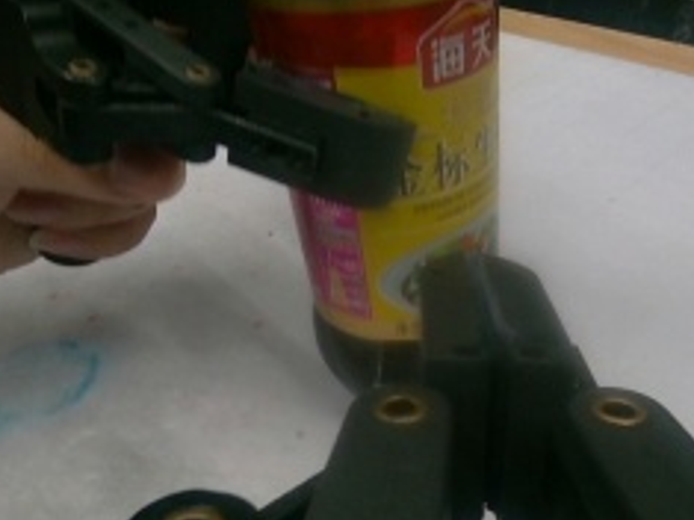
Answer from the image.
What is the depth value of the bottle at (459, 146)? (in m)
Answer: 0.154 m.
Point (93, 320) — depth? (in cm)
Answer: Point (93, 320) sits about 27.0 cm away.
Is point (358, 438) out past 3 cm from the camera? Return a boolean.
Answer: True
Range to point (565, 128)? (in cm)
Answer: I'd estimate 34.8 cm.
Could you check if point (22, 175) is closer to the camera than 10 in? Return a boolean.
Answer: True
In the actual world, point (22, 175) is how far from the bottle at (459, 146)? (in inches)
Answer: 4.1 in or so.
